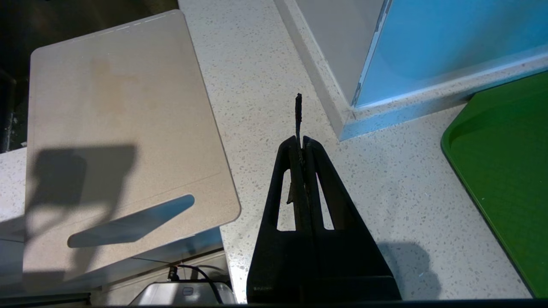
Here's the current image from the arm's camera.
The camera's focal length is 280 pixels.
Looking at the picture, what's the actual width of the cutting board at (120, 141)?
approximately 26.4 centimetres
